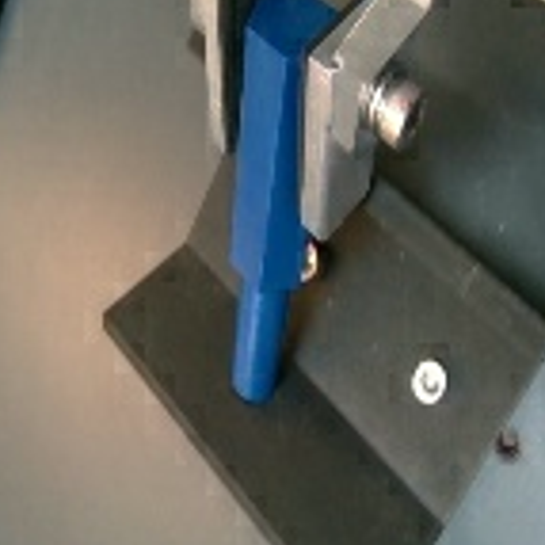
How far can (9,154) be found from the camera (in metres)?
0.289

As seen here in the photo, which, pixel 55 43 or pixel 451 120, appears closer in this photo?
pixel 451 120

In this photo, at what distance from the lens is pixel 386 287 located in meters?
0.195

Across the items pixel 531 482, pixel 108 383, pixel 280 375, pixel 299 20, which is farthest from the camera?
pixel 108 383

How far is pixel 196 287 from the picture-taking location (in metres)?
0.220

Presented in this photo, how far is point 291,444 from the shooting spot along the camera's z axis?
19.2cm

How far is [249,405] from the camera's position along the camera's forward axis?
197 mm

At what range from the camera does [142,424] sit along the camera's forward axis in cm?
24.8

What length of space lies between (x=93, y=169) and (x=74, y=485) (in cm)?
10.7

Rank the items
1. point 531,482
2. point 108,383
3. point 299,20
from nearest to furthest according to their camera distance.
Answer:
1. point 299,20
2. point 531,482
3. point 108,383

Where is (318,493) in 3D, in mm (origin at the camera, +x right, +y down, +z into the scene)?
(14, 52, 185)

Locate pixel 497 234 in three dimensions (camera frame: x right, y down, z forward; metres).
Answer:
(0.070, -0.009, 0.186)

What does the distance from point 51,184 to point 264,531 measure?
16.5 centimetres

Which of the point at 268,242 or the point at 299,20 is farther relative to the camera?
the point at 268,242

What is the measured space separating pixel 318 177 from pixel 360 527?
0.093 metres

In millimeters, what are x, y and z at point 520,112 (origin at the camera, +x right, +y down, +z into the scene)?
(76, -37, 184)

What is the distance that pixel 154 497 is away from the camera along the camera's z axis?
0.800 feet

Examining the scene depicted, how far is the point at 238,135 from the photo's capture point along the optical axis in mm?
147

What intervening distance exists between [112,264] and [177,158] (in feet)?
0.155

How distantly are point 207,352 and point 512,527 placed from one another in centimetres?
10.6

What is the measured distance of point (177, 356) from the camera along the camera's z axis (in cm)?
20.4
